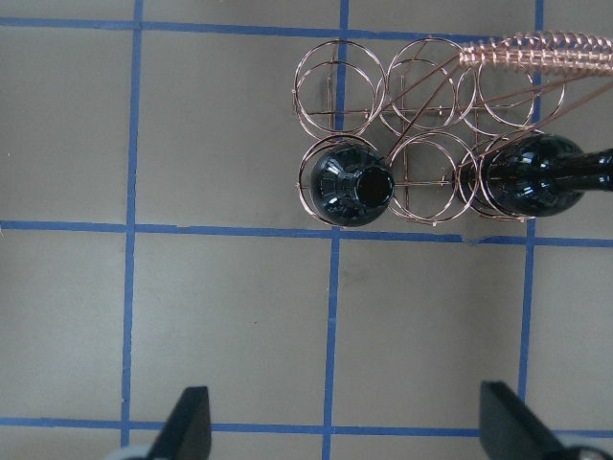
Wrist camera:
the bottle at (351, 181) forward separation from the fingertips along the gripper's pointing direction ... 14cm
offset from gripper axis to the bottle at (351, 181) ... Right 2cm and up 8cm
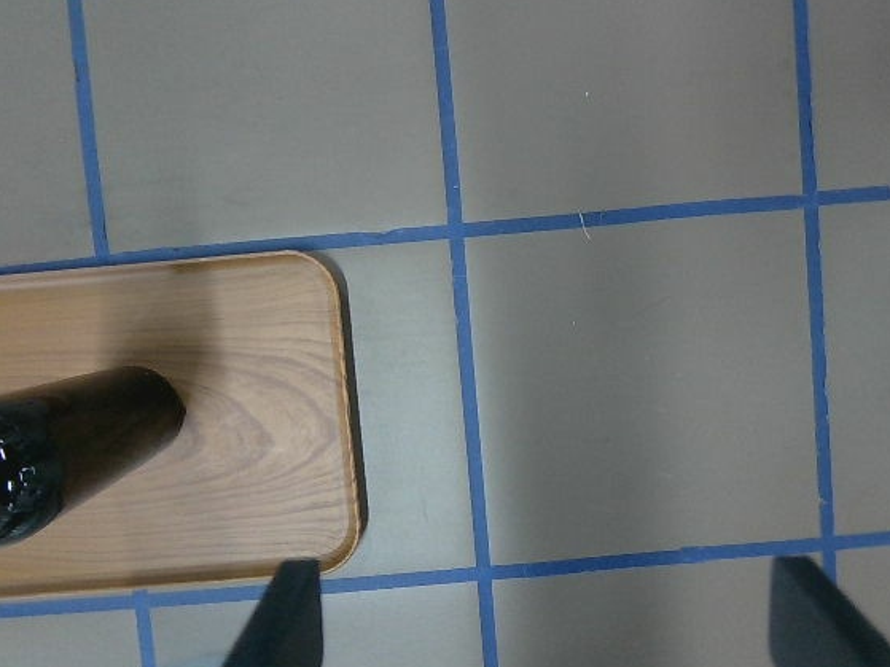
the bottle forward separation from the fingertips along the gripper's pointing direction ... 20cm
